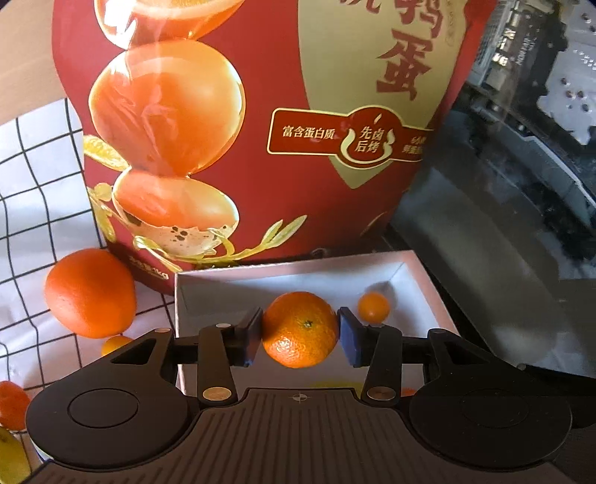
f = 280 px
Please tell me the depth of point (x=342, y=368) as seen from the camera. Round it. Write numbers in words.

Eight inches.

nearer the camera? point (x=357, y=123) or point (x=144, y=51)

Point (x=144, y=51).

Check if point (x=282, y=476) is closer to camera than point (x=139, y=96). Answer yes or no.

Yes.

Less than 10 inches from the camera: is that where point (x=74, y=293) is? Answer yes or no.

Yes.

